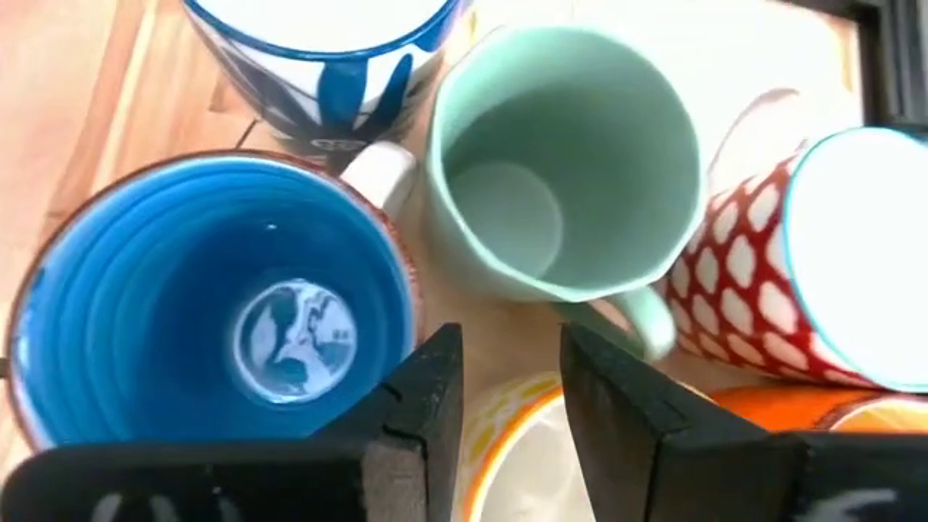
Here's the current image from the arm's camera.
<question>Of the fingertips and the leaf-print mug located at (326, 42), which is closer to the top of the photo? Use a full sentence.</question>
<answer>The leaf-print mug located at (326, 42) is closer to the top edge than the fingertips.</answer>
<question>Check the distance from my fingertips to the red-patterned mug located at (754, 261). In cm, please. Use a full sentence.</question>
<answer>The distance from the fingertips to the red-patterned mug located at (754, 261) is 9.2 cm.</answer>
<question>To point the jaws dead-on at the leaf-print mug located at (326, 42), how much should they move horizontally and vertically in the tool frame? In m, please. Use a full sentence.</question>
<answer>To center the leaf-print mug located at (326, 42) on the tool axis, the gripper moves 0.049 m left and 0.066 m up.</answer>
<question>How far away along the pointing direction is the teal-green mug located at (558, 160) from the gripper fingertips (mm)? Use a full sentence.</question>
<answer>Along the tool axis, the teal-green mug located at (558, 160) sits beyond the tool tip by 115 mm.</answer>
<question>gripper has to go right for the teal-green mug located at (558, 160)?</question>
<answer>Yes.</answer>
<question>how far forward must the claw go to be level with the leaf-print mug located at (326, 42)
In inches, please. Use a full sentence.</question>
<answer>Projected onto the approach axis, the distance from the fingertips to the leaf-print mug located at (326, 42) comes to 1.5 in.</answer>
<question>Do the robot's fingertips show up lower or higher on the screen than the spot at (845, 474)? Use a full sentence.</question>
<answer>The robot's fingertips are higher in the photo.</answer>
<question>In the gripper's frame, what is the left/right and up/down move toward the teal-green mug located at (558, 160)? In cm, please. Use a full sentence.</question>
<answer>The sideways and vertical offset from the gripper's axis to the teal-green mug located at (558, 160) is 2.7 cm right and 2.5 cm up.</answer>
